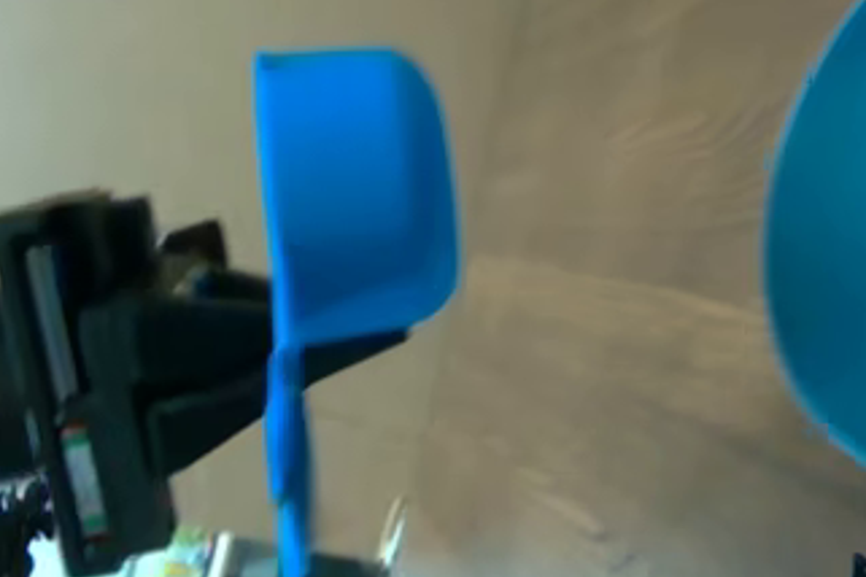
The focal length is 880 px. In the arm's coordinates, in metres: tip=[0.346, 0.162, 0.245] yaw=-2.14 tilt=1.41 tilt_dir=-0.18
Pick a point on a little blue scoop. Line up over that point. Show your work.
Little blue scoop: at (354, 181)
Where the gripper would land: right of the picture
Error right in the picture ≈ -0.073 m
Error up in the picture ≈ 0.120 m
Picture right, in the arm's axes = (cos(yaw), sin(yaw)) = (cos(-2.14), sin(-2.14)) = (-0.539, -0.842)
Picture up, in the arm's axes = (-sin(yaw), cos(yaw)) = (0.842, -0.539)
Move = error right × picture right + error up × picture up = -0.073 × (-0.539, -0.842) + 0.120 × (0.842, -0.539) = (0.140, -0.003) m
Goal = tip + move = (0.346, 0.162) + (0.140, -0.003) = (0.486, 0.159) m
Length of the move = √(0.140² + (-0.003)²) = 0.140 m
Lined up to begin with (within 0.02 m)? 0.140 ≥ 0.02, so no
